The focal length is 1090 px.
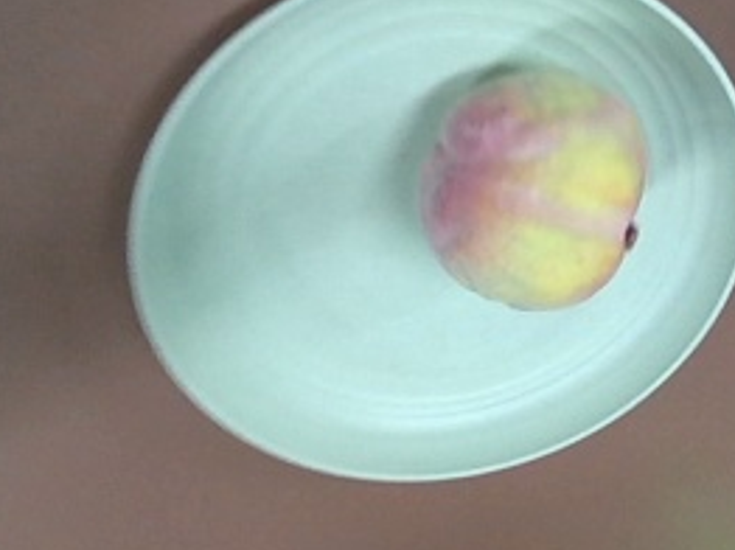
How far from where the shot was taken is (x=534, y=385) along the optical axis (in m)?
0.445

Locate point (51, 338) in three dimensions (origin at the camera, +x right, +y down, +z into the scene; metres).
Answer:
(-0.116, 0.024, 0.423)

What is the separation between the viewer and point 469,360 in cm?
43.8

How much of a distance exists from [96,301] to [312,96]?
116 mm

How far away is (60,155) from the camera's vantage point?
37.9 centimetres

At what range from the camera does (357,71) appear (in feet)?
1.198

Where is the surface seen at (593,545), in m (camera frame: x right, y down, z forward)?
(0.113, 0.136, 0.532)

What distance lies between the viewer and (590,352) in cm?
43.9

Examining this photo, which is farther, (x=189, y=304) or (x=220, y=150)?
(x=189, y=304)

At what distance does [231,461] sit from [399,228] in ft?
0.447

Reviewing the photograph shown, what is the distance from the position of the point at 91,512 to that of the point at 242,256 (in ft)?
0.494

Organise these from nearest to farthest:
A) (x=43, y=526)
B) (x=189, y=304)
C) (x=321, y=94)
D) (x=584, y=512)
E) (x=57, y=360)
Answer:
(x=321, y=94) → (x=189, y=304) → (x=57, y=360) → (x=43, y=526) → (x=584, y=512)

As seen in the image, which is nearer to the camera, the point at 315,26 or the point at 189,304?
the point at 315,26

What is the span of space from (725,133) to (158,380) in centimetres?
23.6

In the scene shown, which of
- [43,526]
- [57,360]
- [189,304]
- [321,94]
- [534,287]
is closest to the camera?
[534,287]

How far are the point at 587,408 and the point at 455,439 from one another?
5.6 centimetres

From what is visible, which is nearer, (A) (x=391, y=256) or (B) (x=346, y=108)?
(B) (x=346, y=108)

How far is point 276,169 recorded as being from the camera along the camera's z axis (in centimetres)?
38.3

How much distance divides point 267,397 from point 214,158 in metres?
0.103

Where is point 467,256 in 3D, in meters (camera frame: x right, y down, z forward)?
(0.032, -0.006, 0.341)

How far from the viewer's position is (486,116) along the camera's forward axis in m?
0.335

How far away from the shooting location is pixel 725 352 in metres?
0.467

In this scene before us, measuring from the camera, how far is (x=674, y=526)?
0.531 metres
